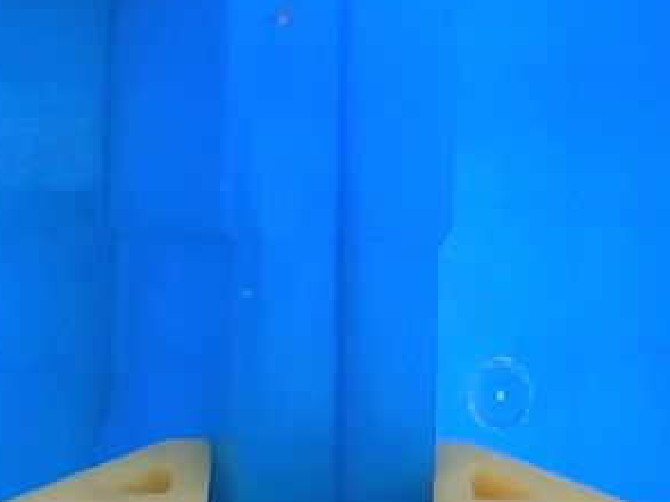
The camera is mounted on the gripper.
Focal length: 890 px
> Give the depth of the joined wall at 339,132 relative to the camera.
3.3 in
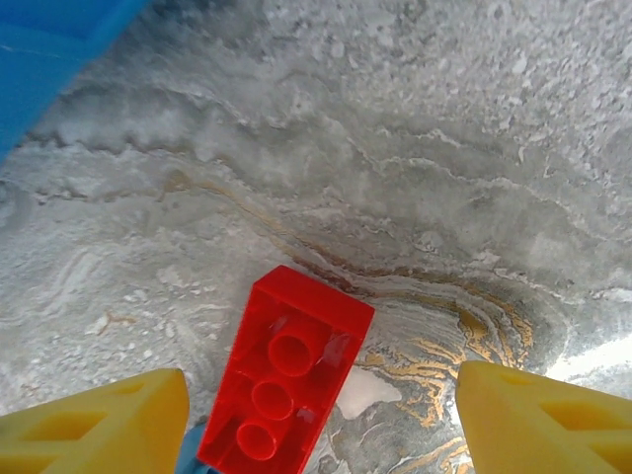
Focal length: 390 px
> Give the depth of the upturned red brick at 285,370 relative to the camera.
4.1 in
